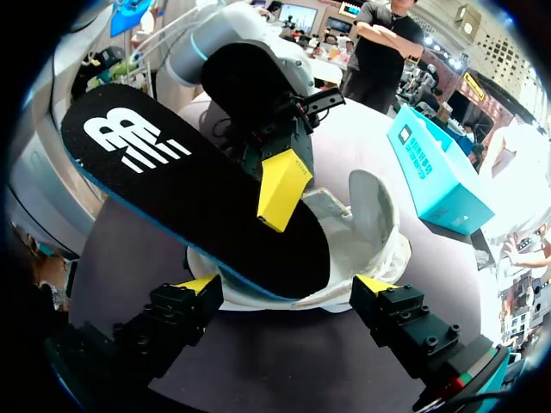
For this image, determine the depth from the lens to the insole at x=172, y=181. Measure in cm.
Its depth is about 6.0 centimeters.
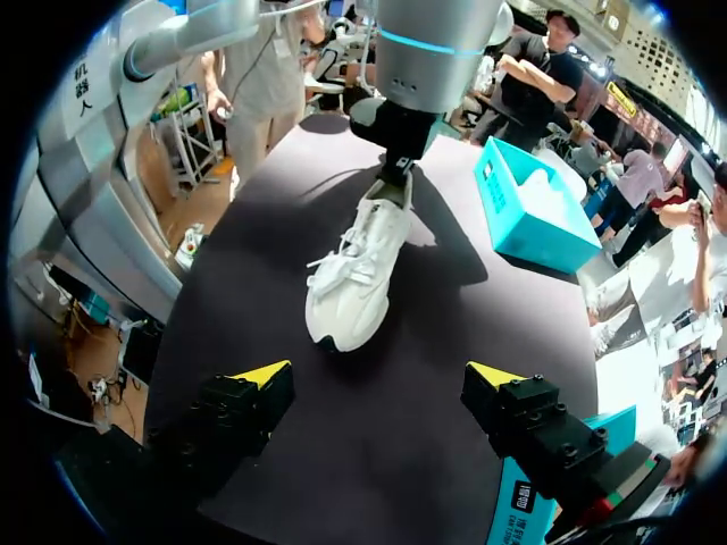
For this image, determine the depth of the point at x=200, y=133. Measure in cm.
Its depth is about 135.0 centimeters.
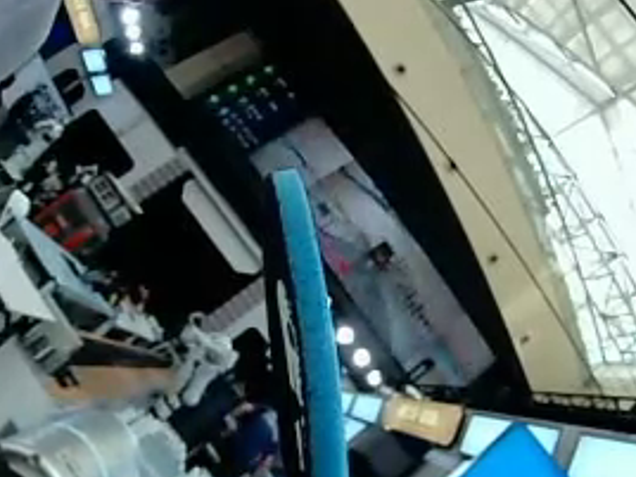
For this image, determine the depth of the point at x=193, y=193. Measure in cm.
Its depth is about 682.9 centimeters.
